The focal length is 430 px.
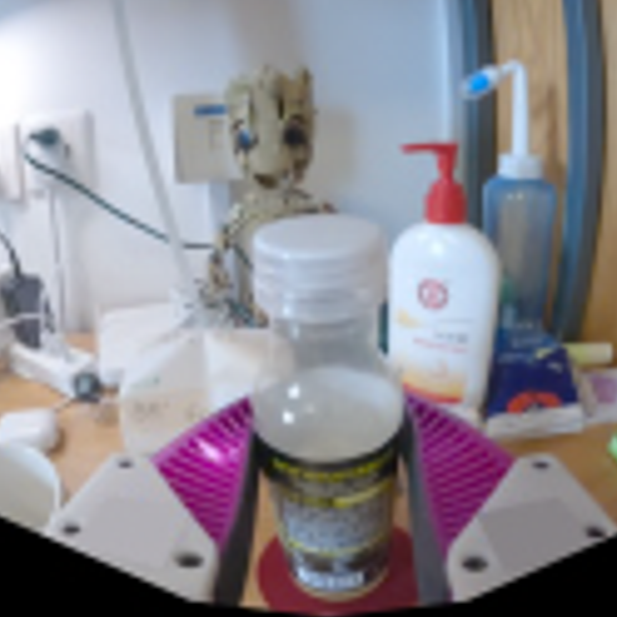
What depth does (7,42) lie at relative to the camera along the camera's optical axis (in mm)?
324

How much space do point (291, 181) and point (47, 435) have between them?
0.275 m

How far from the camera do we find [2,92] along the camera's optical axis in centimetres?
34.8

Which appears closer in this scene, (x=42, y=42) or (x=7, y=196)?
(x=42, y=42)

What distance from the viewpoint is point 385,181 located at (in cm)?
47.8

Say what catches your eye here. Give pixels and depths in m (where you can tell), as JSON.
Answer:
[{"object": "taller pump bottle", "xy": [519, 206], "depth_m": 0.314}, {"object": "small bottle", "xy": [330, 495], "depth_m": 0.116}, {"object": "clear jar", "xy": [315, 286]}]

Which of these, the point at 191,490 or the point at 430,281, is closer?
the point at 191,490

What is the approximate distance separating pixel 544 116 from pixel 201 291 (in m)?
0.372

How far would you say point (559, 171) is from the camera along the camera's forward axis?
340 millimetres

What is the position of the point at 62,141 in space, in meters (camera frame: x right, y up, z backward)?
(-0.267, 0.162, -0.384)

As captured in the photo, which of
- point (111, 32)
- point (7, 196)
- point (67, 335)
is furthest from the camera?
point (67, 335)

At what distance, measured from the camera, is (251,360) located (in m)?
0.289

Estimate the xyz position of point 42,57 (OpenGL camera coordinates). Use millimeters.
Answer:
(-297, 251, -344)

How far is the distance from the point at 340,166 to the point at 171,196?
0.188 meters

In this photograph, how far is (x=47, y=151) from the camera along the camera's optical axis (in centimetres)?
38.3

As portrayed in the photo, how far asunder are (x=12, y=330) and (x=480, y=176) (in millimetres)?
527

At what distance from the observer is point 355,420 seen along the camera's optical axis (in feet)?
0.363

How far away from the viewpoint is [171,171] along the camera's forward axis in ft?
1.383
